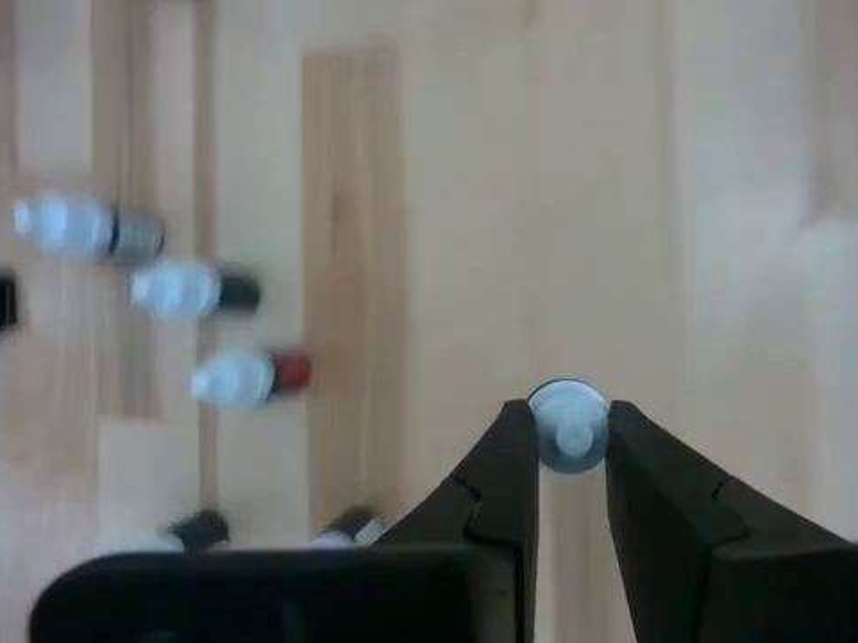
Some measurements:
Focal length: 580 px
### A point further along the ray from the small bottle at pixel (72, 224) past the white-capped bottle at pixel (243, 377) lies on which side of the white-capped bottle at pixel (243, 377), left or right?
right

### Looking at a transparency of this image from its reverse side, is the white-capped bottle at pixel (243, 377) to the right or left?
right

### After a top-bottom mirror of this image, would the small bottle at pixel (72, 224) sit in the right or left half?
left

